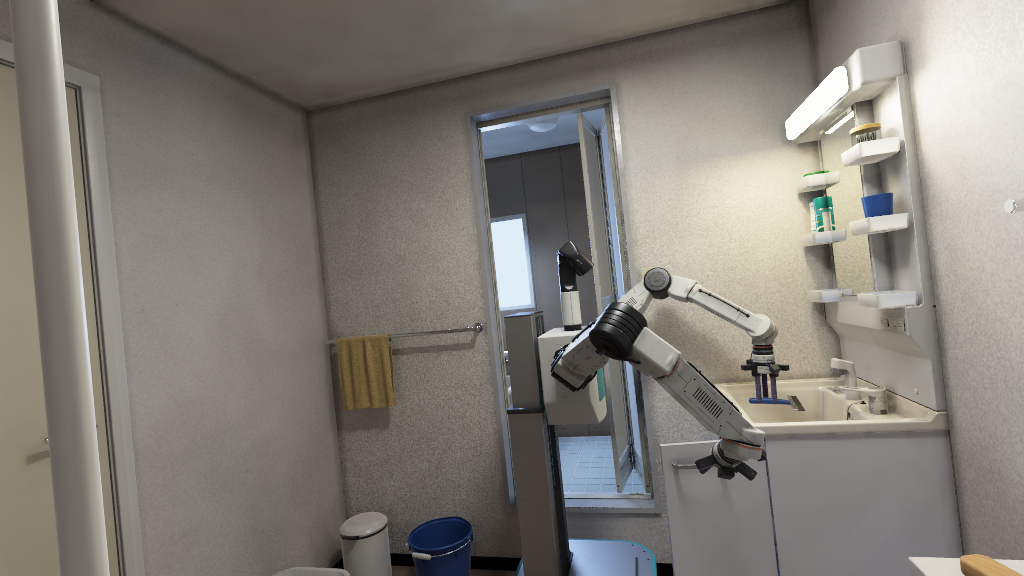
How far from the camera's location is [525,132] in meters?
3.126

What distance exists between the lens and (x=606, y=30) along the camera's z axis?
1.977m

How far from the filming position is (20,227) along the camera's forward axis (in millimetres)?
1246

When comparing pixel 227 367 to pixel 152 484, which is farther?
pixel 227 367

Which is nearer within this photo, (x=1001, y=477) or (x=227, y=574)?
(x=1001, y=477)

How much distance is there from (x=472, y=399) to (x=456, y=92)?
1.440m

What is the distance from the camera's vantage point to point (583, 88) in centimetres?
209.7

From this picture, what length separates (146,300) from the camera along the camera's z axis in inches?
61.44

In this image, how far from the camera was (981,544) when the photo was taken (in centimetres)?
120.7

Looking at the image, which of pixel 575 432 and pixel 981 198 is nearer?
pixel 981 198

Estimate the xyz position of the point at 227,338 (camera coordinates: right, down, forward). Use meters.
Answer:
(-1.093, 0.194, 1.850)

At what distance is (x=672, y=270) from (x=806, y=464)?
34.91 inches

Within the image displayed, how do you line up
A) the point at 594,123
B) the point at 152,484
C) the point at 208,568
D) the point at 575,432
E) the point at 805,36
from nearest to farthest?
the point at 152,484, the point at 208,568, the point at 805,36, the point at 594,123, the point at 575,432

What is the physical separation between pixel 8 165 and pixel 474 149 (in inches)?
60.57

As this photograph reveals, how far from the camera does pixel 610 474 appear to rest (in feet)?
8.939

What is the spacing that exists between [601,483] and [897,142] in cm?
203.7

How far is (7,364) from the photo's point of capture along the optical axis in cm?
119.2

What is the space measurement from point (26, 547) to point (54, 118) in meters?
1.528

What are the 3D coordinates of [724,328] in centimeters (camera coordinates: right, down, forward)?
(87.3, 16.6, 197.8)

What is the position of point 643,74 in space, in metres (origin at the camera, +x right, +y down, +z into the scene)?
(0.559, -0.907, 2.046)

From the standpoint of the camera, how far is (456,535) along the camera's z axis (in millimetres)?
2210

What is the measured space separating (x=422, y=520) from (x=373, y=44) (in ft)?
6.989

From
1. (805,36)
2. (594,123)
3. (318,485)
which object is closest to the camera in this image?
(805,36)
